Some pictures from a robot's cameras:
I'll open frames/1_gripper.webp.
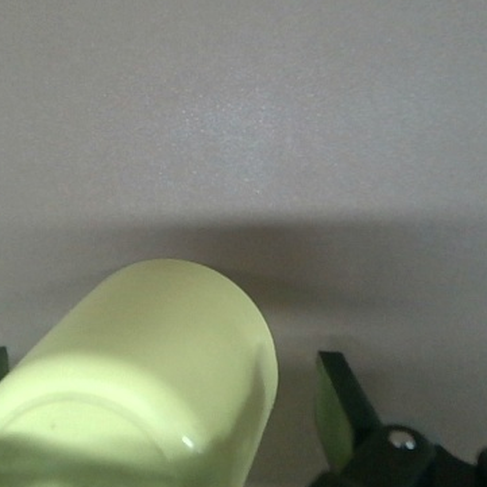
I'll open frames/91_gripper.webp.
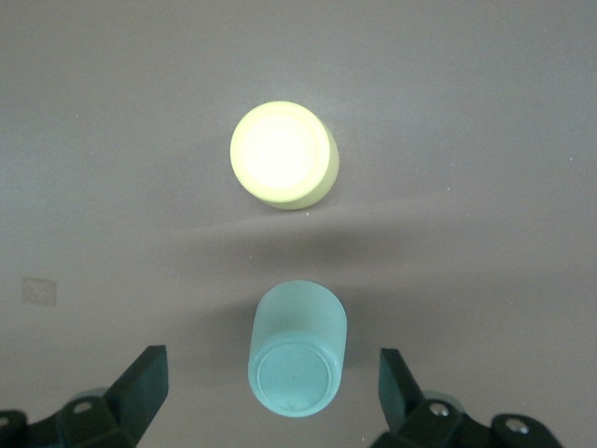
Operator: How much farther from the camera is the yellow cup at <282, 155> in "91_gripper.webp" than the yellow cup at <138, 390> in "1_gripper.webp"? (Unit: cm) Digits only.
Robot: 9.6
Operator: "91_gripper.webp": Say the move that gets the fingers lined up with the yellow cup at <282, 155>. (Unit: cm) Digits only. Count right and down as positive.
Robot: (0.1, -9.4)
